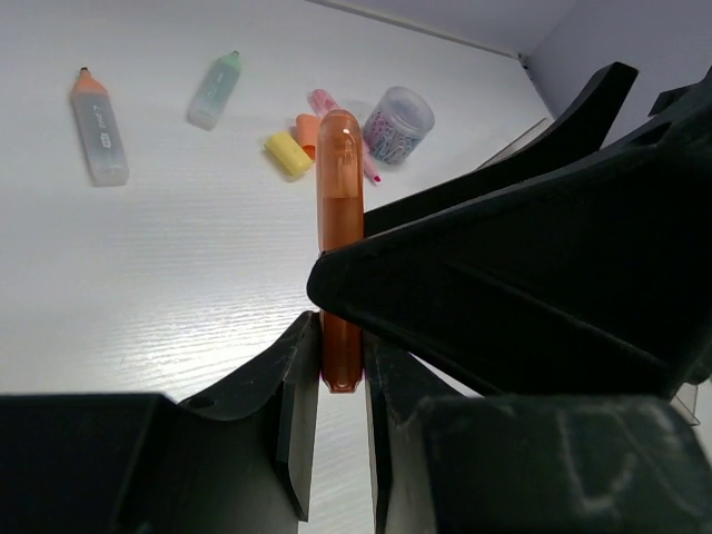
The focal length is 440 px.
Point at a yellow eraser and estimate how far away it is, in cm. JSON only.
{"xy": [285, 149], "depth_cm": 37.5}
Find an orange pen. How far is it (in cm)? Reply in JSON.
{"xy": [339, 149], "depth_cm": 11.1}
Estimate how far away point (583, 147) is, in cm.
16.2
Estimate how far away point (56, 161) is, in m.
0.29
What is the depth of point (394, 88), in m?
0.43
